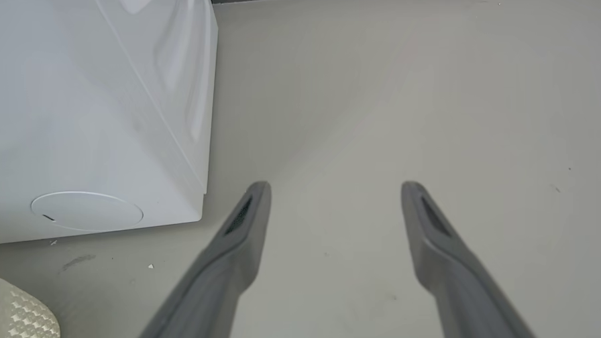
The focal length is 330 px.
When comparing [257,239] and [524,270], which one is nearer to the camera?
[257,239]

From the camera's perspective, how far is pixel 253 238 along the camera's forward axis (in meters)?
0.092

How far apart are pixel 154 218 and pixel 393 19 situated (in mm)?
662

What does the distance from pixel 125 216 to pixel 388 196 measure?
366mm

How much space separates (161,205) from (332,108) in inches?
13.49

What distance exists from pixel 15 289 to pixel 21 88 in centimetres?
23.9

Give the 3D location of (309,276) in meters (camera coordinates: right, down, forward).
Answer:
(0.012, 0.147, 0.451)

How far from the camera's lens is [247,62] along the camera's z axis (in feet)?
2.309

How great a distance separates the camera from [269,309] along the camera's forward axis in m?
0.432

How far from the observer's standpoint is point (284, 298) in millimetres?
437

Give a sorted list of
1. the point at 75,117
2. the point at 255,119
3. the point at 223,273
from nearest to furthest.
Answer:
the point at 223,273, the point at 75,117, the point at 255,119

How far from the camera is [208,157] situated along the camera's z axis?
555mm

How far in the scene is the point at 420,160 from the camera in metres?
0.545

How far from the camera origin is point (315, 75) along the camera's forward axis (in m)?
0.670

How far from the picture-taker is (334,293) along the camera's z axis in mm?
437

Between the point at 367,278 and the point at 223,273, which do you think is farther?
the point at 367,278

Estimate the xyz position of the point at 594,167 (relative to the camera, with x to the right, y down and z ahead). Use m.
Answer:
(0.502, -0.003, 0.516)

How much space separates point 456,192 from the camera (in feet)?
1.664

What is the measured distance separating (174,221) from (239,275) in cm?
41.0

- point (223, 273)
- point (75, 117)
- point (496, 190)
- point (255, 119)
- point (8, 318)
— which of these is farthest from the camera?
point (255, 119)

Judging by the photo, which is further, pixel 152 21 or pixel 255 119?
pixel 255 119

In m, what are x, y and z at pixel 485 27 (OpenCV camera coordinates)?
(0.428, -0.331, 0.733)

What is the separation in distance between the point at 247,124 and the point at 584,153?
598 mm
